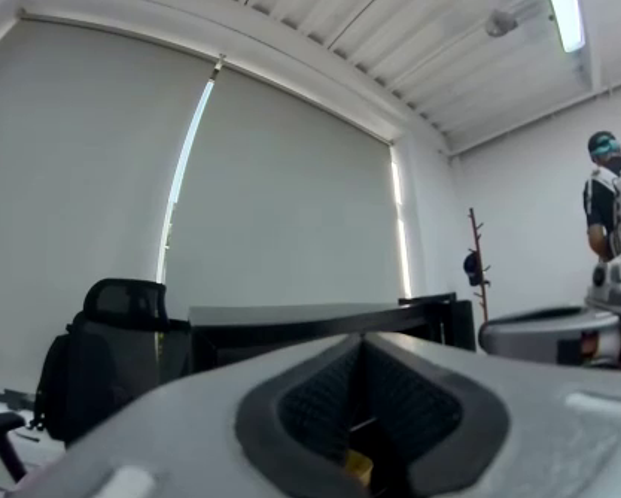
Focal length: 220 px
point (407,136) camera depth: 1.90 m
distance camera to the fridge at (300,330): 0.24 m
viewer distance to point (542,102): 1.25 m
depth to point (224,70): 1.28 m
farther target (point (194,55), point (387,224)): Point (387,224)
